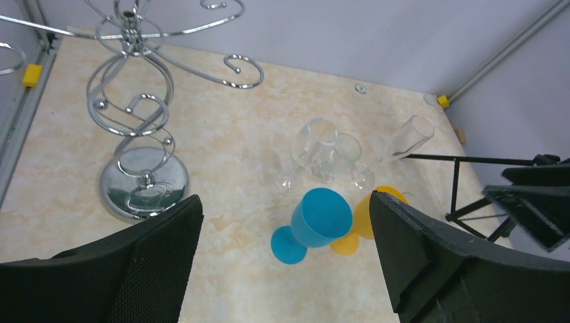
Sideways adjustment for the yellow cup @ x=361, y=225, in centimeters? Estimate: 12 centimetres to the right.
Moving forward 40 centimetres along where it's aimed, does the hand stay short of the yellow cup @ x=361, y=225? nope
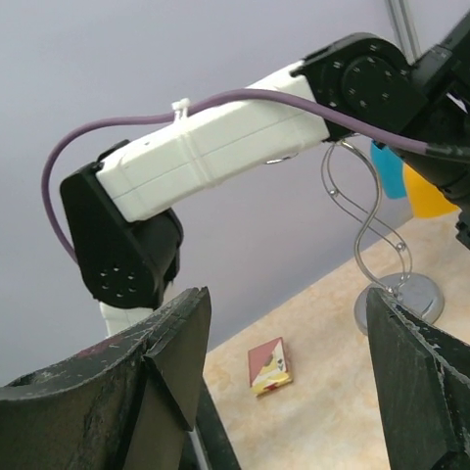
Sideways adjustment for the yellow plastic cup @ x=429, y=203, in centimeters? Estimate: 18 centimetres to the right.
Moving forward 10 centimetres along where it's aimed, does the hand stay short of the yellow plastic cup @ x=429, y=203? yep
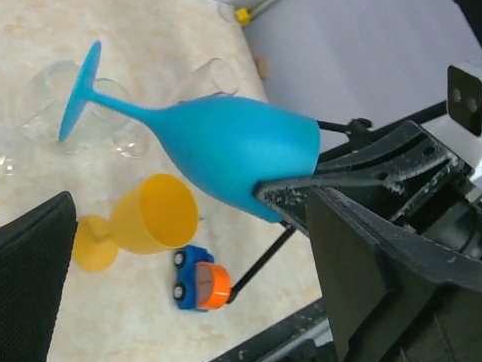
Sideways adjustment for the yellow plastic cup @ x=156, y=211, in centimeters? Estimate: 4 centimetres to the left.
Moving forward 7 centimetres along where it's aimed, does the hand stay short of the yellow plastic cup @ x=156, y=211? yep
